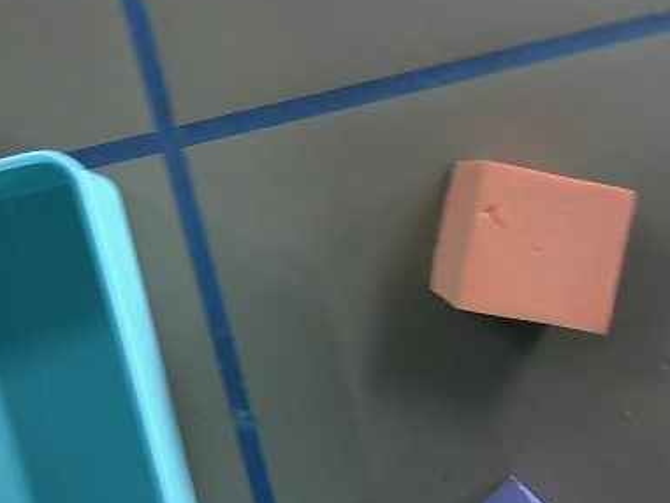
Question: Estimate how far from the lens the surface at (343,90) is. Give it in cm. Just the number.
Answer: 37.4

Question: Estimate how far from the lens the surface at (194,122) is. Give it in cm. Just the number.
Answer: 37.0

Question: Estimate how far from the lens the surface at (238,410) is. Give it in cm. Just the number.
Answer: 38.6

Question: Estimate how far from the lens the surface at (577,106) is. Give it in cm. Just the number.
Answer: 38.4

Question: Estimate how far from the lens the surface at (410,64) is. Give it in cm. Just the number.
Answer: 37.5

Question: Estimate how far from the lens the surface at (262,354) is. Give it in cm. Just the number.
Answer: 38.4

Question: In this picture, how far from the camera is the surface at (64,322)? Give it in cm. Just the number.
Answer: 37.3

